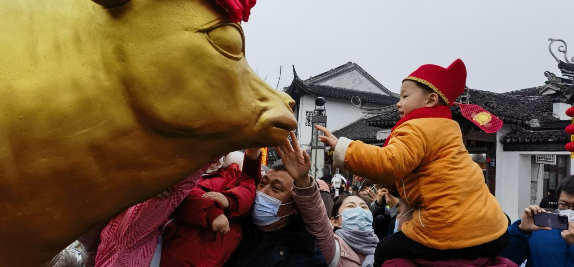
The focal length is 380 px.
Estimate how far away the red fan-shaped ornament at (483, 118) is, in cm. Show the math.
Endpoints: (459, 103), (499, 130)
True span ≈ 29.3 cm
Apparent span = √((499 − 459)² + (130 − 103)²) = 48 px
Distance from the camera = focal length × true span ÷ apparent span = 380 × 29.3 ÷ 48 = 232.0 cm
